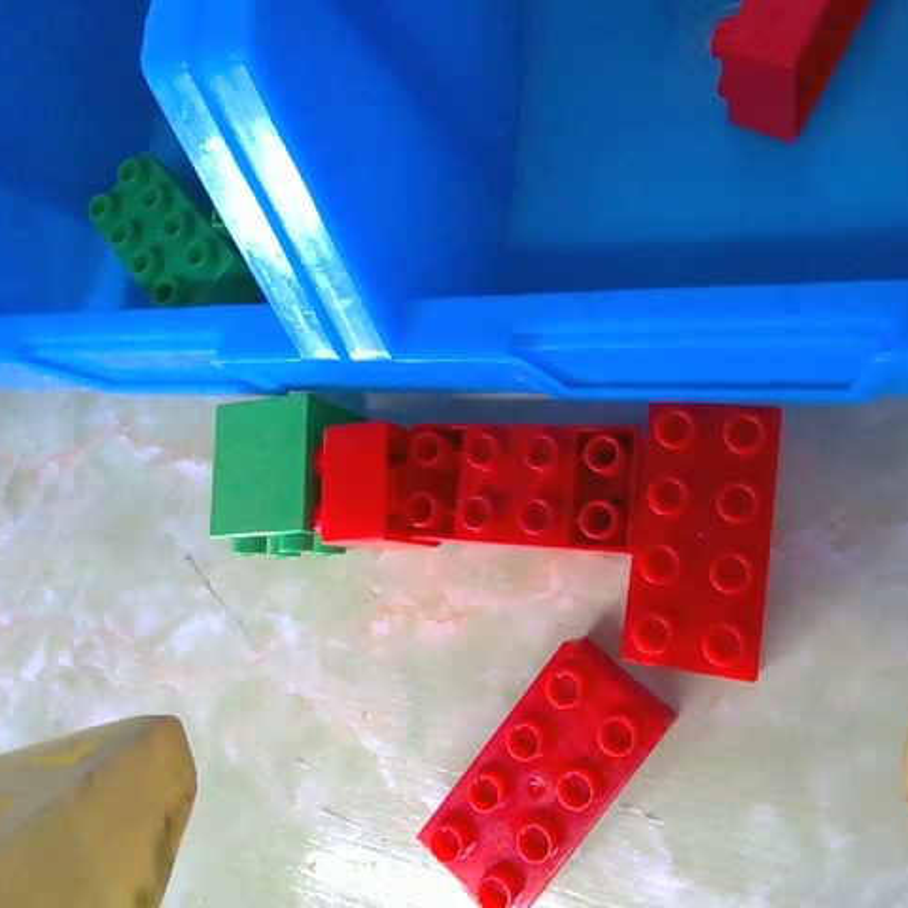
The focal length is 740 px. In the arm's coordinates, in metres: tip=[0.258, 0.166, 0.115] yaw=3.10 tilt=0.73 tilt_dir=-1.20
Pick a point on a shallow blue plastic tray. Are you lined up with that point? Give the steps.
Shallow blue plastic tray: at (471, 193)
Going straight down, the gripper lands at: (684, 679)
Gap right in the image ~ -0.042 m
Gap up in the image ~ 0.129 m
Image right, in the arm's axes = (cos(yaw), sin(yaw)) = (cos(3.10), sin(3.10)) = (-0.999, 0.042)
Image up, in the arm's axes = (-sin(yaw), cos(yaw)) = (-0.042, -0.999)
Move = gap right * image right + gap up * image up = -0.042 * (-0.999, 0.042) + 0.129 * (-0.042, -0.999) = (0.037, -0.131) m
Goal = tip + move = (0.258, 0.166) + (0.037, -0.131) = (0.295, 0.035) m
Distance to move = sqrt(0.037**2 + (-0.131)**2) = 0.136 m
Lined up (within 0.02 m)? 0.136 >= 0.02, so no
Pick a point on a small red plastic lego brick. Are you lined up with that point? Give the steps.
Small red plastic lego brick: at (585, 727)
Going straight down, the gripper lands at: (684, 679)
Gap right in the image ~ -0.021 m
Gap up in the image ~ -0.009 m
Image right, in the arm's axes = (cos(yaw), sin(yaw)) = (cos(3.10), sin(3.10)) = (-0.999, 0.042)
Image up, in the arm's axes = (-sin(yaw), cos(yaw)) = (-0.042, -0.999)
Move = gap right * image right + gap up * image up = -0.021 * (-0.999, 0.042) + (-0.009) * (-0.042, -0.999) = (0.021, 0.008) m
Goal = tip + move = (0.258, 0.166) + (0.021, 0.008) = (0.279, 0.174) m
Distance to move = sqrt(0.021**2 + 0.008**2) = 0.022 m
Lined up (within 0.02 m)? 0.022 >= 0.02, so no
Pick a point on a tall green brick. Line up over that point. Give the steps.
Tall green brick: at (265, 477)
Going straight down, the gripper lands at: (684, 679)
Gap right in the image ~ -0.104 m
Gap up in the image ~ 0.057 m
Image right, in the arm's axes = (cos(yaw), sin(yaw)) = (cos(3.10), sin(3.10)) = (-0.999, 0.042)
Image up, in the arm's axes = (-sin(yaw), cos(yaw)) = (-0.042, -0.999)
Move = gap right * image right + gap up * image up = -0.104 * (-0.999, 0.042) + 0.057 * (-0.042, -0.999) = (0.102, -0.061) m
Goal = tip + move = (0.258, 0.166) + (0.102, -0.061) = (0.360, 0.105) m
Distance to move = sqrt(0.102**2 + (-0.061)**2) = 0.119 m
Lined up before moving (within 0.02 m)? 0.119 >= 0.02, so no
